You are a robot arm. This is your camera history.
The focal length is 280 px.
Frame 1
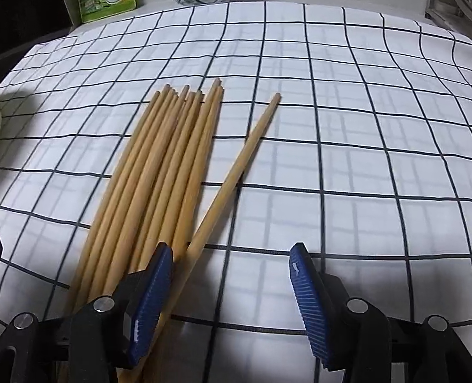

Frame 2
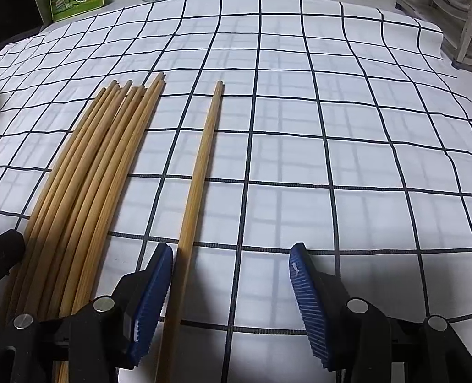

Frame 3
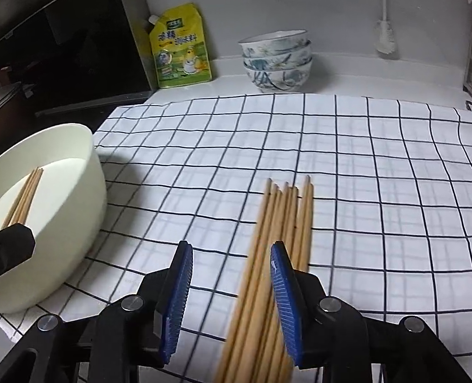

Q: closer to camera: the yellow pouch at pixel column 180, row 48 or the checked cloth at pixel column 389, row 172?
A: checked cloth
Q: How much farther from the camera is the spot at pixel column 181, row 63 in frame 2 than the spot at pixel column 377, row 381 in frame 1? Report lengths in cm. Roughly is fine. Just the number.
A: 18
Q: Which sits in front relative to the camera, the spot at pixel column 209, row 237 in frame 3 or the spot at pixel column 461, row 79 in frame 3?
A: spot at pixel column 209, row 237 in frame 3
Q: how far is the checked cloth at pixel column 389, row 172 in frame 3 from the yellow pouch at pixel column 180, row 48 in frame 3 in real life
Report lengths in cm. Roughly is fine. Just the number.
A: 47
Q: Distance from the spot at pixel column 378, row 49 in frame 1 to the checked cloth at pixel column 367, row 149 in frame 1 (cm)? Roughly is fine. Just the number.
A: 17
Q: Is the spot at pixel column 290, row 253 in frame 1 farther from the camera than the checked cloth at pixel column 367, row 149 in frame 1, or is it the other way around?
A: checked cloth at pixel column 367, row 149 in frame 1
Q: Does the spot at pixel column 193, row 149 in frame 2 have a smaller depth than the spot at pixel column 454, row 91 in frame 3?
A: Yes
